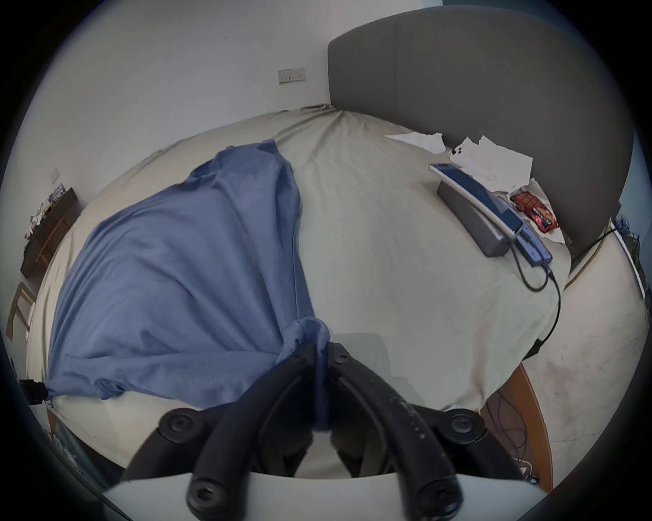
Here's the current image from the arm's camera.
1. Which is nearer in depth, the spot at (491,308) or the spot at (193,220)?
the spot at (491,308)
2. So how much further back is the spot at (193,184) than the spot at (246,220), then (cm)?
8 centimeters
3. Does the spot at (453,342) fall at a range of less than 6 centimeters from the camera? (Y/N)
N
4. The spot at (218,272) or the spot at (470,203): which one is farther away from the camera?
the spot at (470,203)
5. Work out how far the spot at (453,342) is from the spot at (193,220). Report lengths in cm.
32 centimeters
